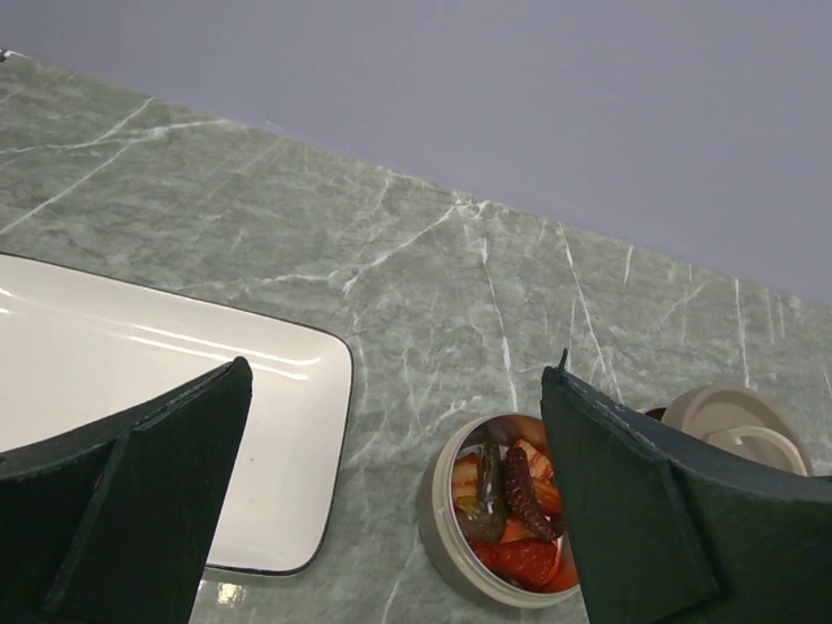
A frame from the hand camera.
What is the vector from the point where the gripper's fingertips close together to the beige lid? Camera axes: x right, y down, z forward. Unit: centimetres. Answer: [22.1, 5.1, 19.3]
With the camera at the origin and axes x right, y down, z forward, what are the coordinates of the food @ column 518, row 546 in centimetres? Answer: [6.3, 14.0, 30.7]
